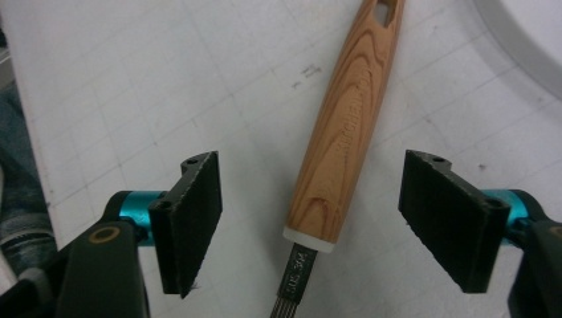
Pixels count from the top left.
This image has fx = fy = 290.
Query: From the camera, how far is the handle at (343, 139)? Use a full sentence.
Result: The camera is separated from the handle at (343, 139) by 11.0 centimetres.
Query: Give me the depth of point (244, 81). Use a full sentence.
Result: The camera depth at point (244, 81) is 14.3 centimetres.
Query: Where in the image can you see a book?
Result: I can't see the book here.
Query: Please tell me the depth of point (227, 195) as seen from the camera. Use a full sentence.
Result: In camera coordinates, point (227, 195) has a depth of 13.3 centimetres.
